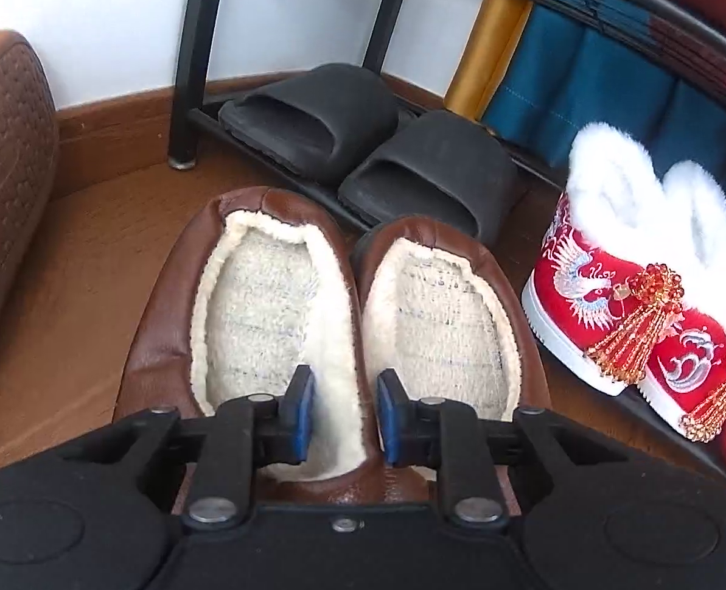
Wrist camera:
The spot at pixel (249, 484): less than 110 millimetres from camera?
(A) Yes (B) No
A
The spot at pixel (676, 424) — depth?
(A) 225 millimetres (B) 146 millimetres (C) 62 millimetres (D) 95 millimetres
A
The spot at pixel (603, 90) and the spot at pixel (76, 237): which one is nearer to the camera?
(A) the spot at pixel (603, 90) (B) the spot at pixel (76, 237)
B
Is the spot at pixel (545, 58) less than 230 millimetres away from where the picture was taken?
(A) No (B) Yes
A
